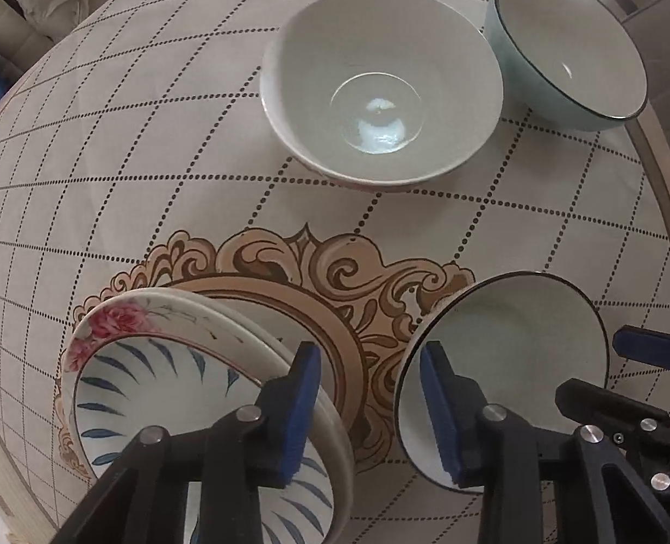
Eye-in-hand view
<question>What's the camera-distance offset of the rose-patterned bowl near (382, 84) beyond the point at (319, 455)?</question>
<answer>3.7 centimeters.</answer>
<question>Depth reading at the white dark-rimmed bowl near (507, 356)?</question>
<answer>17.1 centimeters.</answer>
<question>Is the point at (252, 109) more than 10 centimeters from where the picture was taken?</question>
<answer>Yep.</answer>
<question>What distance is the point at (286, 157) from the camera at?</question>
<answer>18.6 centimeters.</answer>
